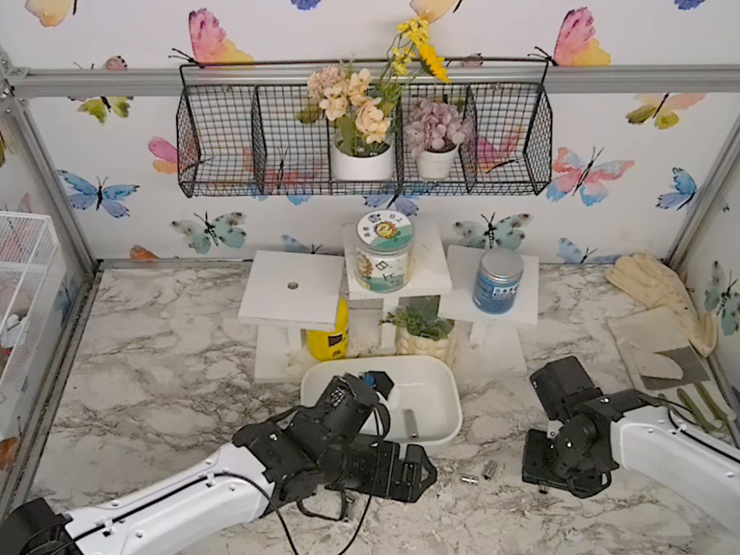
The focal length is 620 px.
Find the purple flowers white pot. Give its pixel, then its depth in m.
(434, 131), 0.912 m
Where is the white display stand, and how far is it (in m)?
(298, 305), 0.964 m
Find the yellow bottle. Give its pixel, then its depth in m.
(333, 345), 1.027 m
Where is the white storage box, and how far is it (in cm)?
(425, 398), 104.4 cm
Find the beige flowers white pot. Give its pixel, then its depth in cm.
(360, 147), 95.1 cm
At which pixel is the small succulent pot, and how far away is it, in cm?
(417, 335), 100.0 cm
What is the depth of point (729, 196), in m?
1.110
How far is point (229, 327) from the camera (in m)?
1.134
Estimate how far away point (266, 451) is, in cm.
59.7
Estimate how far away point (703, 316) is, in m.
1.188
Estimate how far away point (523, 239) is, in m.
1.234
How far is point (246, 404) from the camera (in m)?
1.031
